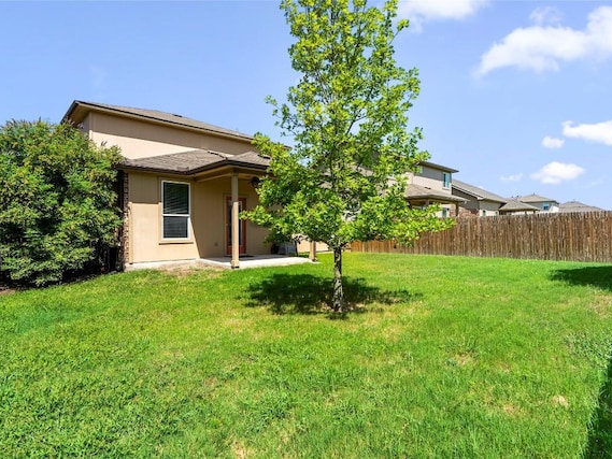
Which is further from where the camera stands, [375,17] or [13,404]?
[375,17]

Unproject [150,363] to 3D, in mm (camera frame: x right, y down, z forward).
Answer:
(-1786, 1538, 4125)

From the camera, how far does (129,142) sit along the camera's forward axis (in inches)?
498

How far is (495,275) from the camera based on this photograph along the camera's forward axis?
366 inches

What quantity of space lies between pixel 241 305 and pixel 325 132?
3480 mm

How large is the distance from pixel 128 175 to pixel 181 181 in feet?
5.29

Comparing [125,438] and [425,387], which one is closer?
[125,438]

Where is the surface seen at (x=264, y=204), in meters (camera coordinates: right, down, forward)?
(-0.77, -0.46, 6.60)

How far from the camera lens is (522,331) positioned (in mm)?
4828

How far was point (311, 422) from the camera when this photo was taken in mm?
2895

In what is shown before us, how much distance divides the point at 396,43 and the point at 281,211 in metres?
3.41

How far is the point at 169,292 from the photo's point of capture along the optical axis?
7.74 m

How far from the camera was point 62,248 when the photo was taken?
890cm

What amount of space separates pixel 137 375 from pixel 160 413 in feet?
3.05

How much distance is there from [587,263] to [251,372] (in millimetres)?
13574

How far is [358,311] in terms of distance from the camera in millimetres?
6286

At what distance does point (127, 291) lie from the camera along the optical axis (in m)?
7.93

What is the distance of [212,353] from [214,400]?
1.16 meters

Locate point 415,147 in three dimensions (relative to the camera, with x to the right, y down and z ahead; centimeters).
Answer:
(184, -137, 602)

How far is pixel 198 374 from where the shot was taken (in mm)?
3828

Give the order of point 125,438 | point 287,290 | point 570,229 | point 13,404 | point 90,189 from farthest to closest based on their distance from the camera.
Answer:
point 570,229 → point 90,189 → point 287,290 → point 13,404 → point 125,438

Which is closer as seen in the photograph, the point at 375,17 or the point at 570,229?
the point at 375,17

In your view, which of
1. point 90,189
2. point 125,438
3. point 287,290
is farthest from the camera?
point 90,189
